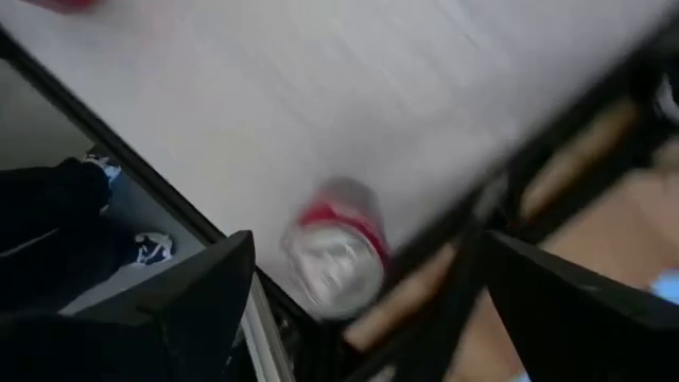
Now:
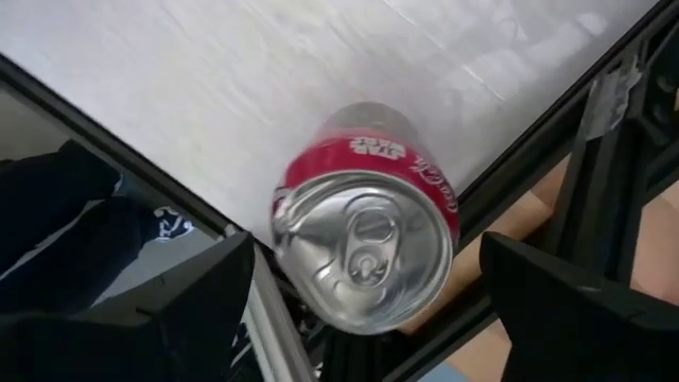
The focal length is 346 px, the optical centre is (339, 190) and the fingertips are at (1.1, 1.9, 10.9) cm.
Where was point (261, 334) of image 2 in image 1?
[255, 338]
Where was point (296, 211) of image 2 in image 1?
[302, 239]
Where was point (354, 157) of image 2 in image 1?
[333, 214]
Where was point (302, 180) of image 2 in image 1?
[307, 222]
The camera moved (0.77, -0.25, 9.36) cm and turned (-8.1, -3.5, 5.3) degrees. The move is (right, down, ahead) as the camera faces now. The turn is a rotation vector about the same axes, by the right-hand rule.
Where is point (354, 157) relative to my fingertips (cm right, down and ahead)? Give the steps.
In image 1: (333, 214)
Lens distortion: small
Without the rotation = (333, 214) rotated by (8.1, 3.5, -5.3) degrees = (354, 165)
Shift in y = 165 − 157 = 8 px, too small to triangulate
Depth ≈ 10.7 cm
Right of the camera = (x − centre x) × depth / focal length = (354 − 339) × 10.7 / 346 = 0.5 cm
Down from the camera = (y − centre y) × depth / focal length = (157 − 190) × 10.7 / 346 = -1.0 cm
From the fingertips = (right, down, depth) − fingertips = (0.5, -1.0, 10.7) − (1.1, 1.9, 10.9) = (-0.6, -2.9, -0.2) cm
Would the fingertips close on that exact spot? no
